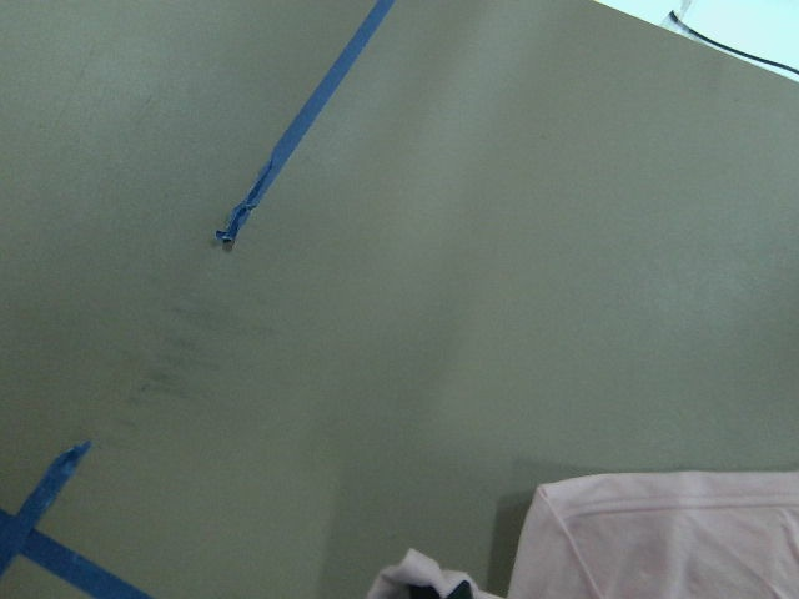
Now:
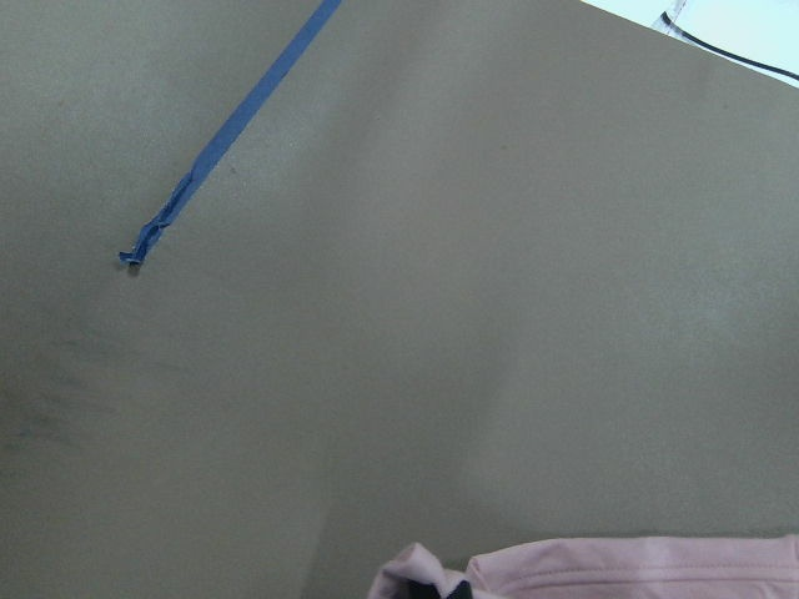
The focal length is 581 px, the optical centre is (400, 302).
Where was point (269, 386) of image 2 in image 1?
[353, 345]
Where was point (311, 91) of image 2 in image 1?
[372, 88]
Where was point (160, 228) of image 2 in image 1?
[248, 210]
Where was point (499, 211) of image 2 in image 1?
[544, 193]
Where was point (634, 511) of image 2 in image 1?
[670, 447]
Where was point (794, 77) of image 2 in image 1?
[796, 73]
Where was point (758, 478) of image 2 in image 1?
[774, 420]
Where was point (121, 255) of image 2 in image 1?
[218, 233]
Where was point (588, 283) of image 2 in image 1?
[624, 256]
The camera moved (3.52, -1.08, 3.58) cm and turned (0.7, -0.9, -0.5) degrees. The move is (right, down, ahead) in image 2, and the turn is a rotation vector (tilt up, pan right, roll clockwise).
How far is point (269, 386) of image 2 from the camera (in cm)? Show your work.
Match in image 1: (353, 345)
Lens distortion: small
Corrected for the turn = (353, 345) rotated by (-0.7, 0.9, 0.5) degrees = (362, 352)
Parallax in x = 362 - 269 = 93 px
Pixels from centre = 362 - 400 = -38 px
Depth = (focal length · move right - pixels from centre · move ahead) / parallax = (581 · 3.52 - (-38) · 3.58) / 93 = (2045.12 - (-136.04)) / 93 = 2181.16 / 93 = 23.5 cm
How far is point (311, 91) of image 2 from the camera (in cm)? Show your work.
Match in image 1: (372, 88)
Lens distortion: small
Corrected for the turn = (372, 88) rotated by (-0.7, 0.9, 0.5) degrees = (383, 96)
Parallax in x = 383 - 311 = 72 px
Pixels from centre = 383 - 400 = -17 px
Depth = (focal length · move right - pixels from centre · move ahead) / parallax = (581 · 3.52 - (-17) · 3.58) / 72 = (2045.12 - (-60.86)) / 72 = 2105.98 / 72 = 29.2 cm
